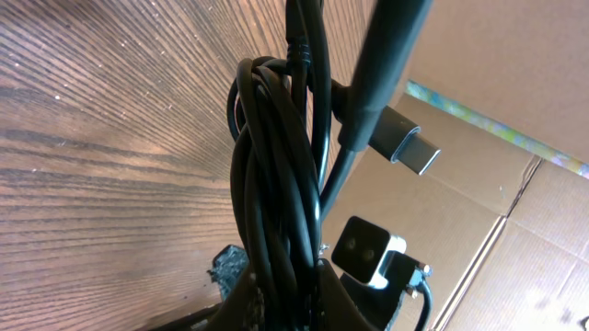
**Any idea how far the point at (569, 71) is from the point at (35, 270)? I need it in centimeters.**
Roughly 86.4 centimeters.

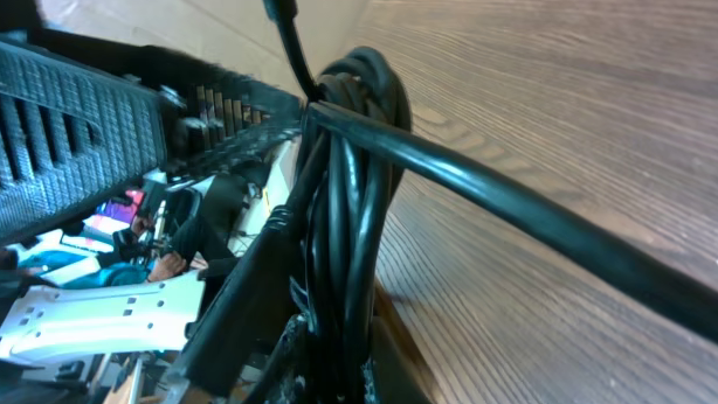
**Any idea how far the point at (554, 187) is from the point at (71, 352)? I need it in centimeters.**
Roughly 40.5 centimeters.

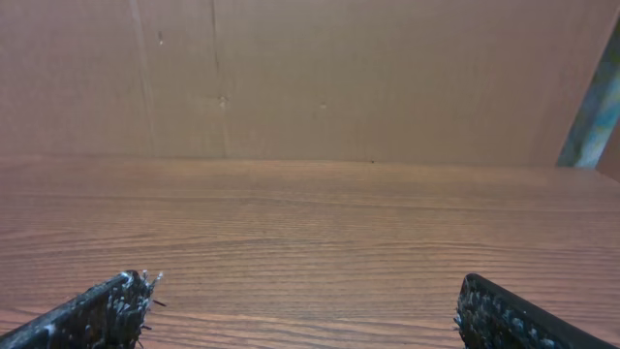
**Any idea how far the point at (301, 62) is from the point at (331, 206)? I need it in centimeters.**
Roughly 26.3 centimeters.

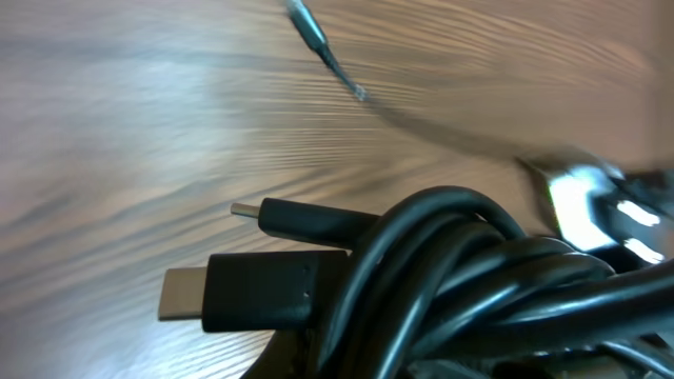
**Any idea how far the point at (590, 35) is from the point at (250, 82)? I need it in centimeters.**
Roughly 56.8 centimeters.

